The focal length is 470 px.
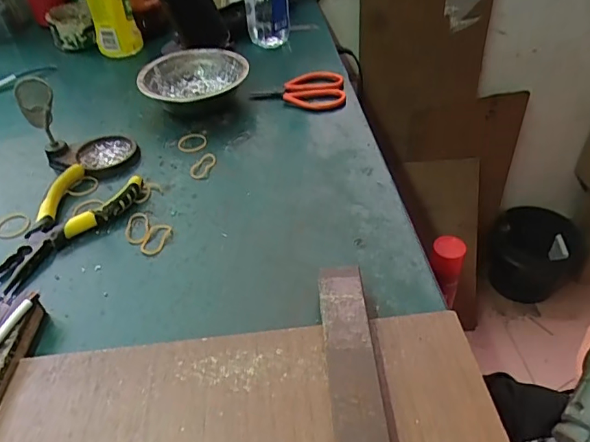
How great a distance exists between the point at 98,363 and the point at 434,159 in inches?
30.57

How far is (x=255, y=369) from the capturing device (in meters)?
0.305

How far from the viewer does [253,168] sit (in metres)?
0.469

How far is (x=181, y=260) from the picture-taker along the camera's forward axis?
0.391 m

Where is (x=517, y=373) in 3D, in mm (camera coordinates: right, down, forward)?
(480, 330, 1022)

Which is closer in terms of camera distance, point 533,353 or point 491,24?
point 491,24

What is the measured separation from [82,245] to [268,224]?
0.528ft

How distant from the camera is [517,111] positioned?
33.33 inches

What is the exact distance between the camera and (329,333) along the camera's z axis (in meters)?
0.303

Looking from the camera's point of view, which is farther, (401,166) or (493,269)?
(493,269)

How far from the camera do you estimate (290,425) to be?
277 millimetres

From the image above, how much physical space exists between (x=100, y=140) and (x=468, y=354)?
42.1cm

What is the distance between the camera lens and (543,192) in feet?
3.368

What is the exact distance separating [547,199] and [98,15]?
0.941 metres

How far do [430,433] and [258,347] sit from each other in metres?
0.118

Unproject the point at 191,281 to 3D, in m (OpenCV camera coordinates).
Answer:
(-0.081, 0.048, 0.371)

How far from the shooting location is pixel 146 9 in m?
0.686

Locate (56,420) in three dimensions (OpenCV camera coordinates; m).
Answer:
(-0.145, 0.122, 0.287)

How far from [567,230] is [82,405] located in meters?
1.061

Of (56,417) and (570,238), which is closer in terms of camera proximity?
(56,417)

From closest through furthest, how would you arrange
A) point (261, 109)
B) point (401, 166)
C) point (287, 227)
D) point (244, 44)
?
point (287, 227) < point (261, 109) < point (244, 44) < point (401, 166)

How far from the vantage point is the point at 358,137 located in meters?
0.487

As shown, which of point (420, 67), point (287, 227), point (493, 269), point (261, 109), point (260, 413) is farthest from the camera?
point (493, 269)
